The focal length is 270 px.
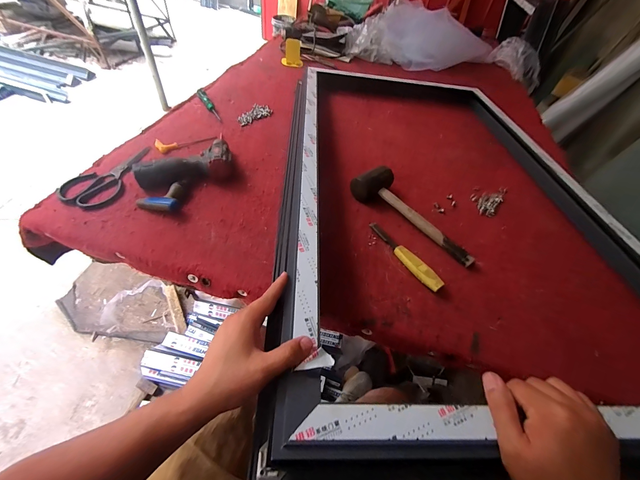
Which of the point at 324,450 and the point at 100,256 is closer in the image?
the point at 324,450

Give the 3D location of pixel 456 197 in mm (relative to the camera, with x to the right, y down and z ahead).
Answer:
(355, -111, 710)

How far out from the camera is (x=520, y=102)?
1.19 meters

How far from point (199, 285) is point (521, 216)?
76.0cm

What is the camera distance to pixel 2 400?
1.03 m

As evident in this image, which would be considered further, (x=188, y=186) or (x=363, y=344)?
(x=363, y=344)

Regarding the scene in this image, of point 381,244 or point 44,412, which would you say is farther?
point 44,412

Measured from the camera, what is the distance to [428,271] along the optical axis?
20.38 inches

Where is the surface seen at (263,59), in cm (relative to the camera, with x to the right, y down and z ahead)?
(-24.1, -77.0, 116.3)

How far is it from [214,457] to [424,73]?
1588 mm

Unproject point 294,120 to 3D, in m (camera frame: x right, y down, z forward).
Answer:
(-0.077, -0.363, 0.828)

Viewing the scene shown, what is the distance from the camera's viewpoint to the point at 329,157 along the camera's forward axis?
71.2 centimetres

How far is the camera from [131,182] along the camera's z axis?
61.0 cm

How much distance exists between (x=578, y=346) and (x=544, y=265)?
0.17 m

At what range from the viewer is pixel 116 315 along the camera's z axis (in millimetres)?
1255

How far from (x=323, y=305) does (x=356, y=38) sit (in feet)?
4.19

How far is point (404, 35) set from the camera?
1.32m

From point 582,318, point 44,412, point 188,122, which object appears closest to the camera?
point 582,318

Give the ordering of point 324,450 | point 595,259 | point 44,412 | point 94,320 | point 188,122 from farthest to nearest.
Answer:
point 94,320
point 44,412
point 188,122
point 595,259
point 324,450

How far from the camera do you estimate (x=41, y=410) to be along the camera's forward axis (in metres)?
1.01

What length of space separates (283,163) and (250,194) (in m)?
0.14

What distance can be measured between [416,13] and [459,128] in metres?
0.78

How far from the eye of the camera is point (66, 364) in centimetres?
111.4
